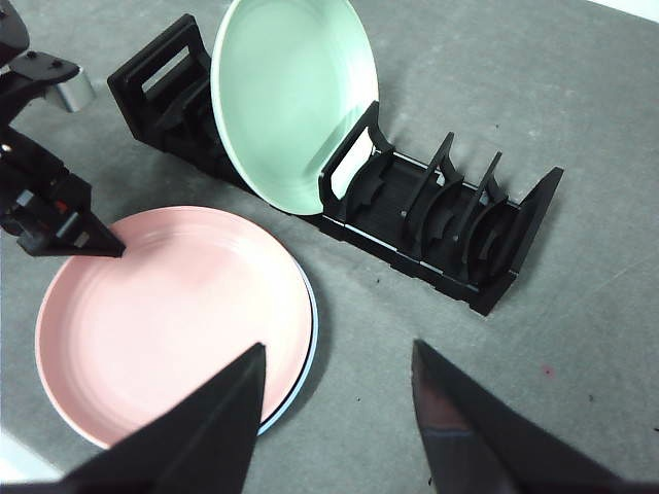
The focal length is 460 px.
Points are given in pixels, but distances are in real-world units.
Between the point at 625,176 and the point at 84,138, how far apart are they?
0.578 metres

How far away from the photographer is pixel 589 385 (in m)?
0.381

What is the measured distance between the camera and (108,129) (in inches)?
20.06

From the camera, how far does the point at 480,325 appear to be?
0.406 m

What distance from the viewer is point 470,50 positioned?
0.592 meters

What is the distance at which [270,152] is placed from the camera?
400mm

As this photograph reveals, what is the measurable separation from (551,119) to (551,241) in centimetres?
16.7

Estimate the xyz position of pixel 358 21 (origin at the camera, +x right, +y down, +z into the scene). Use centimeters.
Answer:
(1.9, -20.7, 43.0)

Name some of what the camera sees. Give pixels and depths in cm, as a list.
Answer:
- mint-green plate (289,98): 41.8 cm
- black rack (432,220): 43.9 cm
- table (577,124): 53.1 cm

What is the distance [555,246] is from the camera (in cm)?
44.9

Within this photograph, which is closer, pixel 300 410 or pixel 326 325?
pixel 300 410

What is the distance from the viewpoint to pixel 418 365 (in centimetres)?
10.9

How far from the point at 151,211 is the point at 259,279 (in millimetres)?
114

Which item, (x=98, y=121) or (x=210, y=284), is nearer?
(x=210, y=284)

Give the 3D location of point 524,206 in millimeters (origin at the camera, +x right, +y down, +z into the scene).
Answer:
(163, -34, 407)

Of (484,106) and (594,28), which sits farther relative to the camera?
(594,28)

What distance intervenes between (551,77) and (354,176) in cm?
30.5

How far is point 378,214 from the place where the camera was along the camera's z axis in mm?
454
